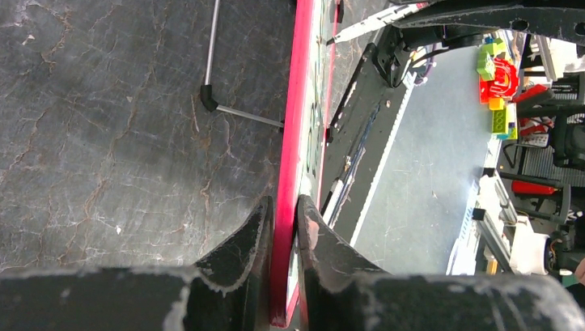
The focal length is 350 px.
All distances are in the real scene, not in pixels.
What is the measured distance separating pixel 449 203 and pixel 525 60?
762mm

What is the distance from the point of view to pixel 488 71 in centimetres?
81.9

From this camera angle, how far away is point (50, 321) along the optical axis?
0.032 m

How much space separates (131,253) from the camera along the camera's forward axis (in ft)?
0.938

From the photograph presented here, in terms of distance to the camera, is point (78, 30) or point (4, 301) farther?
point (78, 30)

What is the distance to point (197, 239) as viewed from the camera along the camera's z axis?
32.6 cm

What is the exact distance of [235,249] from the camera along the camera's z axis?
90mm

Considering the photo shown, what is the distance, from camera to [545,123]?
12.521ft

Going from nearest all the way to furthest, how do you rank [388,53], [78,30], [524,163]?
[78,30] < [388,53] < [524,163]

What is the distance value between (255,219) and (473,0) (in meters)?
0.214

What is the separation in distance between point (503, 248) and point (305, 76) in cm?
98.4

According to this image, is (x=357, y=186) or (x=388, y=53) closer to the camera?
(x=357, y=186)

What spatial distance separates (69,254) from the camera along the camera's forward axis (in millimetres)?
255

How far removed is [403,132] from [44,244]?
0.507 m

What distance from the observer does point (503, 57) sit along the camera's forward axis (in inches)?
34.92

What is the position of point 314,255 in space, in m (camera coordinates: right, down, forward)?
(0.005, 0.022, 0.085)

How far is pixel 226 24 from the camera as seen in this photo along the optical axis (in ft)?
1.123

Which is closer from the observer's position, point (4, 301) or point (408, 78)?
point (4, 301)

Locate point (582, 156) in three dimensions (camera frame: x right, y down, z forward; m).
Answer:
(2.874, -0.089, 3.469)

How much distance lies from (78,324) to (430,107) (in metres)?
0.689

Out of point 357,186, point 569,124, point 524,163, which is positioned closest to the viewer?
point 357,186

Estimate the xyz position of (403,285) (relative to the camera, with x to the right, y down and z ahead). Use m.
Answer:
(0.011, 0.012, 0.034)

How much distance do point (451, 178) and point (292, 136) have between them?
692 mm
